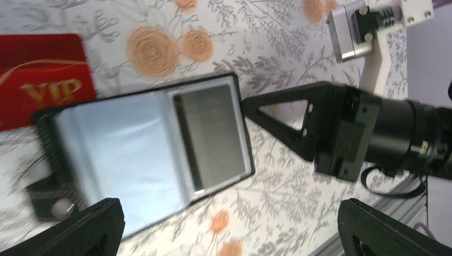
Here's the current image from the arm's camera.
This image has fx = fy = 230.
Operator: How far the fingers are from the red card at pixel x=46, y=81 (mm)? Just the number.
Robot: 140
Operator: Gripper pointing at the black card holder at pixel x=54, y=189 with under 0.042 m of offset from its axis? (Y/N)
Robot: N
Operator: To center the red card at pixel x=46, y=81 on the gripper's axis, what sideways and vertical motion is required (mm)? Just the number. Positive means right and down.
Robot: [-116, -37]
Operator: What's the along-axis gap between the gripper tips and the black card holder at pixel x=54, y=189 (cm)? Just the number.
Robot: 2.6
